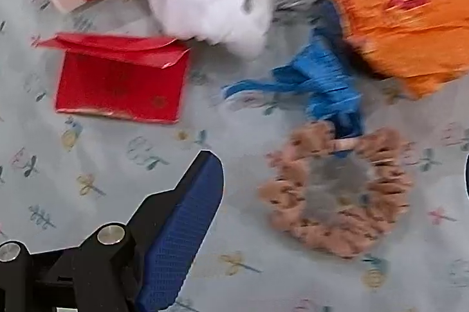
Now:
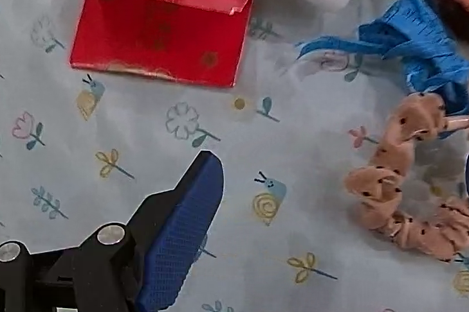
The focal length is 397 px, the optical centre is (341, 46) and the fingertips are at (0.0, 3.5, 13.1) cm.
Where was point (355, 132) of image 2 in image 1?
[272, 155]
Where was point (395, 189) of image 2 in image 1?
[298, 198]
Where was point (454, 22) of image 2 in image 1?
[353, 60]
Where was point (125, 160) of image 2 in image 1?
[99, 181]
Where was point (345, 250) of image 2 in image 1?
[264, 248]
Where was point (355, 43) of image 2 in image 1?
[268, 84]
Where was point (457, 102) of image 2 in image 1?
[349, 127]
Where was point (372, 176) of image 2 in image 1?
[275, 187]
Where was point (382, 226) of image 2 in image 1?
[290, 228]
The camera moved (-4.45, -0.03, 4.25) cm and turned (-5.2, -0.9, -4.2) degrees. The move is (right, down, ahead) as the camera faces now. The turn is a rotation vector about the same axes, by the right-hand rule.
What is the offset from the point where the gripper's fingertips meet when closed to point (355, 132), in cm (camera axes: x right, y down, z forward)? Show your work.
In image 1: (272, 155)
Lens distortion: small
With the camera's turn undone = (272, 155) rotated by (5.2, 0.9, 4.2) degrees = (273, 112)
Shift in x = 273 − 355 = -82 px
Pixels from centre = 273 − 341 = -68 px
Depth = (focal length × move right − pixels from centre × move ahead) / shift = (397 × (-4.45) − (-68) × 4.25) / (-82) = (-1766.65 − (-289)) / (-82) = -1477.65 / (-82) = 18.0 cm
Right of the camera = (x − centre x) × depth / focal length = (355 − 341) × 18.0 / 397 = 0.6 cm
Down from the camera = (y − centre y) × depth / focal length = (132 − 46) × 18.0 / 397 = 3.9 cm
Offset = (right, down, depth) − fingertips = (0.6, 3.9, 18.0) − (0.0, 3.5, 13.1) = (0.6, 0.4, 4.9) cm
If I closed now, would that point be between the fingertips? no
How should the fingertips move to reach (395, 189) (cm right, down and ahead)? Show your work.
In image 1: (298, 198)
Lens distortion: small
With the camera's turn undone = (298, 198) rotated by (5.2, 0.9, 4.2) degrees = (296, 155)
Shift in x = 296 − 395 = -99 px
Pixels from centre = 296 − 341 = -45 px
Depth = (focal length × move right − pixels from centre × move ahead) / shift = (397 × (-4.45) − (-45) × 4.25) / (-99) = (-1766.65 − (-191.25)) / (-99) = -1575.4 / (-99) = 15.9 cm
Right of the camera ≈ 2.3 cm
Down from the camera ≈ 6.1 cm
Offset = (right, down, depth) − fingertips = (2.3, 6.1, 15.9) − (0.0, 3.5, 13.1) = (2.3, 2.6, 2.8) cm
If I closed now, would that point be between the fingertips? no
